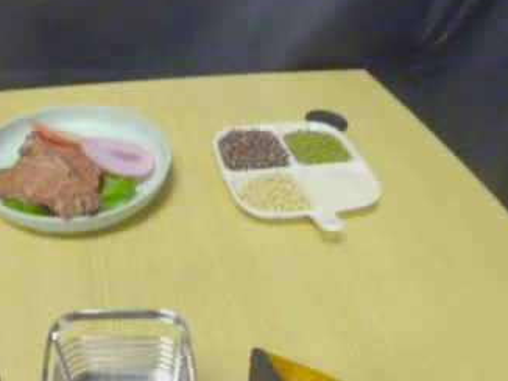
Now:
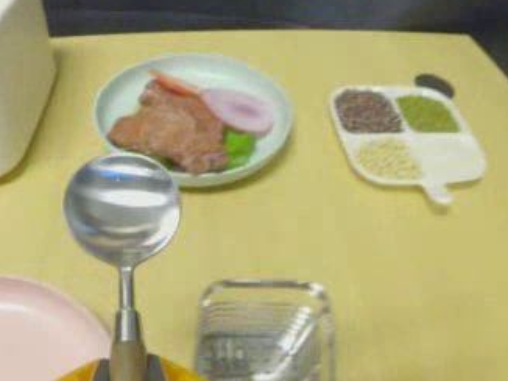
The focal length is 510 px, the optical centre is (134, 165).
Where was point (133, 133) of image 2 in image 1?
[9, 182]
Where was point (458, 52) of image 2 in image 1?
[352, 86]
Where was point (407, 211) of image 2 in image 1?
[296, 243]
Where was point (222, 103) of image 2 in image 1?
[100, 150]
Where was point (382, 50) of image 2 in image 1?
[271, 90]
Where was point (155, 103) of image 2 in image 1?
[33, 153]
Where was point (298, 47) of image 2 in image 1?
[184, 93]
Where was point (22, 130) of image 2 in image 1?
out of view
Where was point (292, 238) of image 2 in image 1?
[171, 277]
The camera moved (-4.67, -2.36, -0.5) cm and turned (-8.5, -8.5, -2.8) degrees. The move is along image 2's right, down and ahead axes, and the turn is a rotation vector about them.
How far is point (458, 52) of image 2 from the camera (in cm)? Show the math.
Same point in image 1: (352, 86)
Lens distortion: too large to triangulate
Estimated depth ~ 62.3 cm
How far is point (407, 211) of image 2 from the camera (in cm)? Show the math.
Same point in image 1: (296, 243)
Lens distortion: too large to triangulate
Estimated depth ~ 42.1 cm
